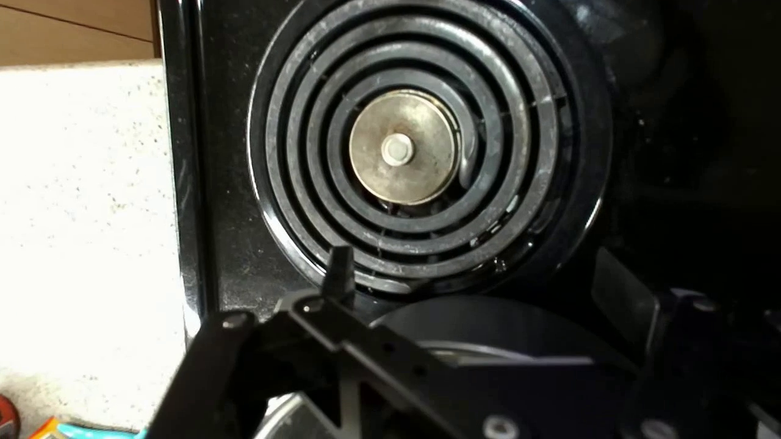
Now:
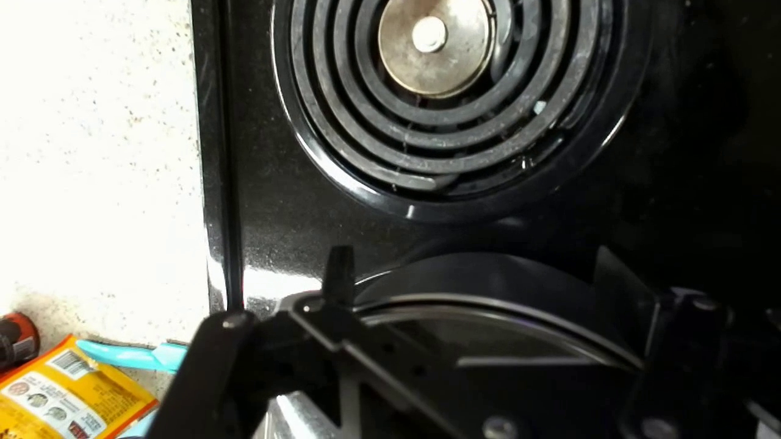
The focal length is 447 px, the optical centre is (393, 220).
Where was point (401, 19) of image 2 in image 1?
[370, 134]
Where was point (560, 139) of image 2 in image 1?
[530, 243]
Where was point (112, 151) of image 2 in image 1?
[95, 236]
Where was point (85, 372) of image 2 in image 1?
out of view
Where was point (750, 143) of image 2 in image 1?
[711, 251]
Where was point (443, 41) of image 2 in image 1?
[411, 156]
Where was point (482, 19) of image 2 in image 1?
[448, 135]
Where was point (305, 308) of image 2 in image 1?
on the gripper
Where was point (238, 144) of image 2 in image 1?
[217, 243]
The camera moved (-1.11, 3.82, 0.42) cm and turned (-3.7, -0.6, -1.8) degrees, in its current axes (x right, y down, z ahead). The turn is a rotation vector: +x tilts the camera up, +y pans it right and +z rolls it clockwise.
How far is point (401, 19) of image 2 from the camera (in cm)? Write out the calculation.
Match in image 1: (370, 134)
Lens distortion: small
Without the rotation = (370, 134) rotated by (3.7, 0.6, 1.8) degrees = (378, 103)
Shift in y = 103 - 19 = 84 px
Pixels from centre = 103 - 220 = -117 px
Depth = (focal length * move down - pixels from centre * move ahead) / shift = (447 * 3.82 - (-117) * 0.42) / 84 = (1707.54 - (-49.14)) / 84 = 1756.68 / 84 = 20.9 cm
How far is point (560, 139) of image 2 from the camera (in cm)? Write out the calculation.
Match in image 1: (530, 243)
Lens distortion: small
Without the rotation = (530, 243) rotated by (3.7, 0.6, 1.8) degrees = (535, 219)
Shift in y = 219 - 139 = 80 px
Pixels from centre = 219 - 220 = -1 px
Depth = (focal length * move down - pixels from centre * move ahead) / shift = (447 * 3.82 - (-1) * 0.42) / 80 = (1707.54 - (-0.42)) / 80 = 1707.96 / 80 = 21.3 cm
